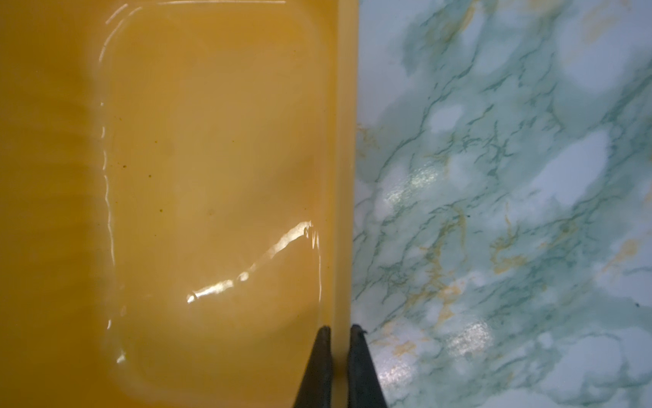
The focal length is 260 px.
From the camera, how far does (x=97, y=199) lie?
152 millimetres

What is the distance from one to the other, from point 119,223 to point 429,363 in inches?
7.62

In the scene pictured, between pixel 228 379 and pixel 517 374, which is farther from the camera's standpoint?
pixel 228 379

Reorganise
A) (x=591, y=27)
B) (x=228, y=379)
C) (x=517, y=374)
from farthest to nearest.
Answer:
(x=228, y=379) > (x=517, y=374) > (x=591, y=27)

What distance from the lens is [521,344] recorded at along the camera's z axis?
135 millimetres

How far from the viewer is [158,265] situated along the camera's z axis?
156 mm

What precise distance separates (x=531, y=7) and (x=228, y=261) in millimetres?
197

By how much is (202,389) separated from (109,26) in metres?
0.202

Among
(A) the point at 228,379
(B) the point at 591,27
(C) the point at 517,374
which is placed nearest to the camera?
(B) the point at 591,27

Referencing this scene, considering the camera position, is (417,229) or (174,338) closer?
(417,229)

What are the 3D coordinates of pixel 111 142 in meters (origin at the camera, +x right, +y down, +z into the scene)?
(-0.123, -0.033, 0.150)

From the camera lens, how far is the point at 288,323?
15.0 centimetres

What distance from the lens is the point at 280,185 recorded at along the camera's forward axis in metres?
0.141

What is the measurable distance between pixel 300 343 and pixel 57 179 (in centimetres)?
15.4

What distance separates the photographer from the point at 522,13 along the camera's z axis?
4.62 inches

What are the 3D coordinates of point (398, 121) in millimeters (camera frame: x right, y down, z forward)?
(38, -40, 131)

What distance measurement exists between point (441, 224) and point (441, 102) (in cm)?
5.9

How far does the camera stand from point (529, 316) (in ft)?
0.437

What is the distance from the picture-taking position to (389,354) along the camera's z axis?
5.77 inches

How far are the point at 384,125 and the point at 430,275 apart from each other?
79 mm

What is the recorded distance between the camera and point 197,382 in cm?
16.2

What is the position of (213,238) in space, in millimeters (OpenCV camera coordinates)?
(-63, 18, 149)
